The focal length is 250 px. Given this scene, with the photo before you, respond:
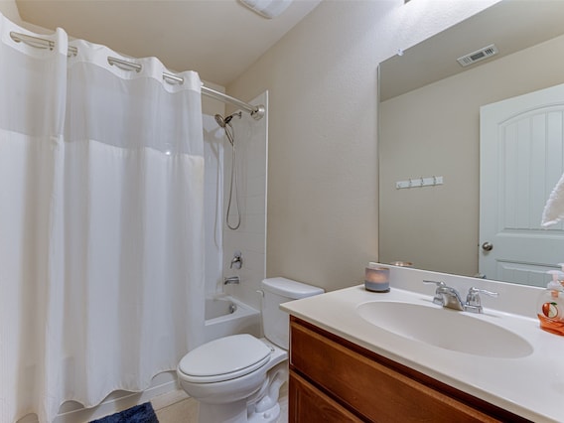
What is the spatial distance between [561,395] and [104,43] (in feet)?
9.18

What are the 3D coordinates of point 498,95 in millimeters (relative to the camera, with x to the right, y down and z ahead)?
(762, -407, 897)

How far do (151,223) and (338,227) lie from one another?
1076 millimetres

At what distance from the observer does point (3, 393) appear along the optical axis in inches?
44.0

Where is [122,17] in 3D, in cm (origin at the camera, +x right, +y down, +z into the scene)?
(-103, -125, 162)

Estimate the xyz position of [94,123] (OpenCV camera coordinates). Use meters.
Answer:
(-1.01, -0.47, 1.35)

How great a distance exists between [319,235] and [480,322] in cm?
85

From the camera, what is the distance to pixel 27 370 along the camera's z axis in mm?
1210

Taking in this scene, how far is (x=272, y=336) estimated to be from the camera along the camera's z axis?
1511 millimetres

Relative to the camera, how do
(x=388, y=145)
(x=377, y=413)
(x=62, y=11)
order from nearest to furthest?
1. (x=377, y=413)
2. (x=388, y=145)
3. (x=62, y=11)

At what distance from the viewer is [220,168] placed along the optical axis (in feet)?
8.24

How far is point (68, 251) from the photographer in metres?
1.30

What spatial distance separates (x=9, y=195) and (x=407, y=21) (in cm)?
196

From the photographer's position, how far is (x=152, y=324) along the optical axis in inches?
57.9

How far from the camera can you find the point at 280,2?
4.88ft

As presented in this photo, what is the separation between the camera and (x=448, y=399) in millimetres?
505

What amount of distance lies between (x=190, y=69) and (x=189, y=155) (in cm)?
109

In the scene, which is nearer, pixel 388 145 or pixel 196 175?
pixel 388 145

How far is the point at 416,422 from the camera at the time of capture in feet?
1.80

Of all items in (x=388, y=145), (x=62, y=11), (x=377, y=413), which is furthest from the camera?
(x=62, y=11)

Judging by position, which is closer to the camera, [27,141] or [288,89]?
[27,141]

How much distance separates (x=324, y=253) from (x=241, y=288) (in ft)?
3.36
